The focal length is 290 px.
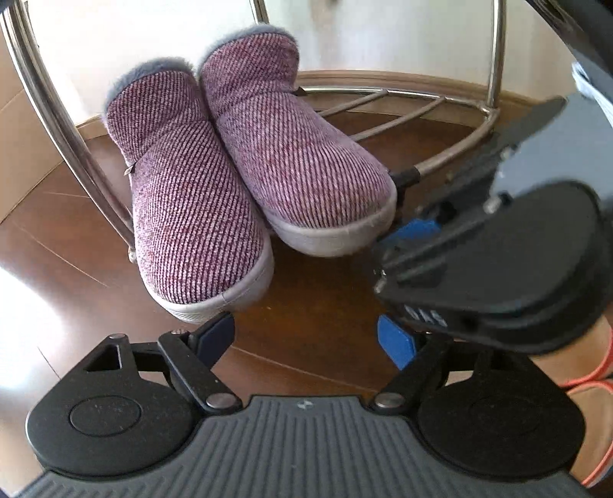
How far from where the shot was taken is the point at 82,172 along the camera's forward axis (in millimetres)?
172

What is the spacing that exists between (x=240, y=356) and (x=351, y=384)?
0.087 meters

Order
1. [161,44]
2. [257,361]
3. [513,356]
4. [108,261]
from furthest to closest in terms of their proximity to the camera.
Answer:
[161,44]
[108,261]
[257,361]
[513,356]

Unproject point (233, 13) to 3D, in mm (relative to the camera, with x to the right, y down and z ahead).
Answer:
(-129, -410, 358)

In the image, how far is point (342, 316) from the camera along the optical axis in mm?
217

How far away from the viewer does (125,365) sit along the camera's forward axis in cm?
6.8

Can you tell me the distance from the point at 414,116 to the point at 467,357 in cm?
38.0

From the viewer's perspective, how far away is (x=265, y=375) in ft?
0.647

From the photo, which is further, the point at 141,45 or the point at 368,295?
the point at 141,45

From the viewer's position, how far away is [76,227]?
0.373 m

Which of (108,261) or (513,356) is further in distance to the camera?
(108,261)

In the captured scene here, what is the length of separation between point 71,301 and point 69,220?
0.219 metres

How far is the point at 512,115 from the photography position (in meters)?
0.333

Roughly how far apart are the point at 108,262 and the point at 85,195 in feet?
0.865

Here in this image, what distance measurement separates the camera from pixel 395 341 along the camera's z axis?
117 mm

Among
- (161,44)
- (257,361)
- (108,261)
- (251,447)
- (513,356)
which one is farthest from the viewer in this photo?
(161,44)

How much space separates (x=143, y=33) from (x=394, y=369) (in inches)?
28.54

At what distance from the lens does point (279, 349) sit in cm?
20.8

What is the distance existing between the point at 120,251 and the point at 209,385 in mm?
324

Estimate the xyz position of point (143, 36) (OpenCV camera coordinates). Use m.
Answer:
(-0.358, -0.466, 0.414)

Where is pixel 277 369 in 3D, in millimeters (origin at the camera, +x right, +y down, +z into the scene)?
(-23, 86, 199)

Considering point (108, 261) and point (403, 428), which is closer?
point (403, 428)

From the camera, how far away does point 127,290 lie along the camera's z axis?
268 millimetres
